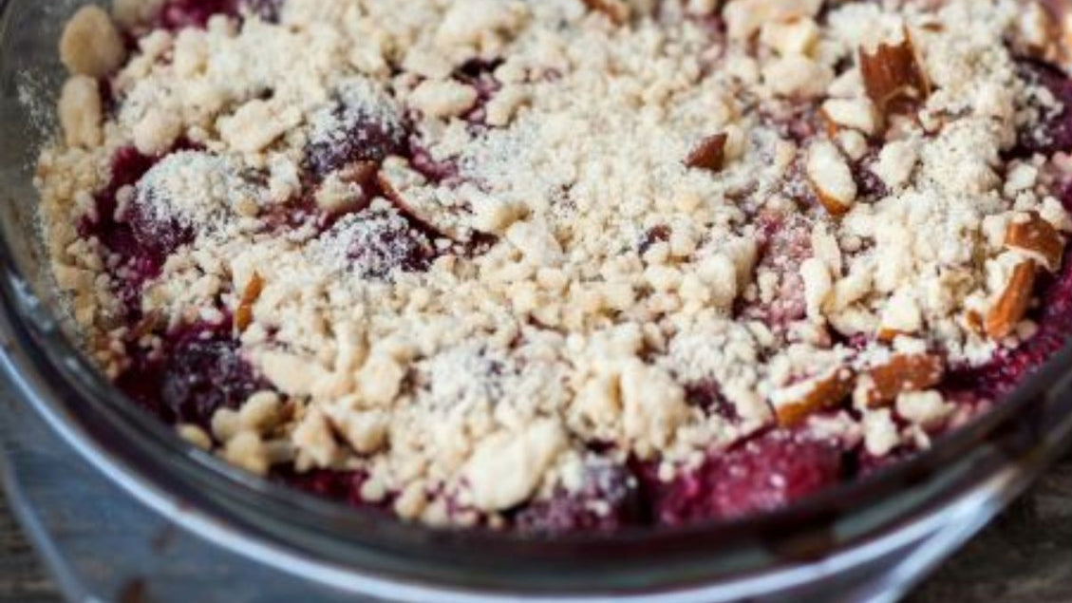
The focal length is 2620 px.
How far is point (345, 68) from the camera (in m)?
0.477
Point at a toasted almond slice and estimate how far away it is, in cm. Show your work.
Position in the image: (423, 200)
Endpoints: (381, 168), (473, 237)
Size in pixels = √((473 - 381)² + (237 - 168)²) = 115 px
Actual size ≈ 2.0 cm
Depth = focal length · actual size / size in pixels = 2620 · 2.0 / 115 = 45.6 cm
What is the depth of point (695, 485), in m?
0.414
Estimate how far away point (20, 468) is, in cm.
42.3
